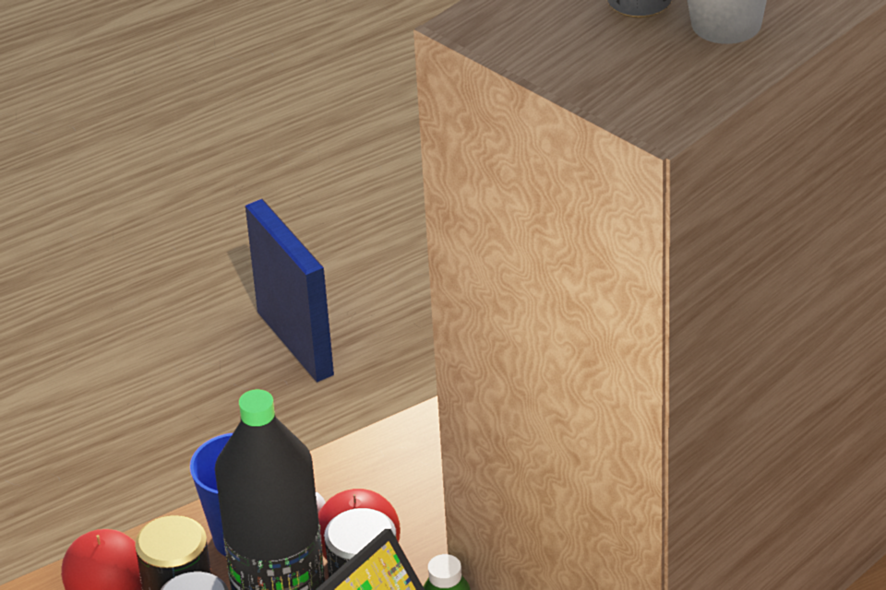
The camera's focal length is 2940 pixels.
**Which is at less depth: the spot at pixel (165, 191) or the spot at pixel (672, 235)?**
The spot at pixel (672, 235), it seems.

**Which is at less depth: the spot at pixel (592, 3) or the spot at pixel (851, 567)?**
The spot at pixel (592, 3), it seems.

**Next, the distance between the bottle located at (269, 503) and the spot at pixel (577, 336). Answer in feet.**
Best guess: 1.2 feet.

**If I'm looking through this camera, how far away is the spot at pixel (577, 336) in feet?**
It's 7.9 feet away.

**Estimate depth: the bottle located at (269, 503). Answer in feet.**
Maybe 8.5 feet.

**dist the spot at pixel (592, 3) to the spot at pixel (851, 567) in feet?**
It's about 2.3 feet.

